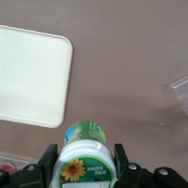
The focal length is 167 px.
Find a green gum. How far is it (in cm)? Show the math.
Pixel: (84, 156)
Edge pixels: (58, 158), (112, 158)
Size in the image = 112 - 58 = 54 px
Physical size ~ 4.5 cm
Distance from the camera = focal length * physical size / size in the image = 167 * 4.5 / 54 = 13.9 cm
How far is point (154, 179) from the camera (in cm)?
9.9
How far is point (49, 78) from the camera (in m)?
0.48
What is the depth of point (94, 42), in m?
0.46
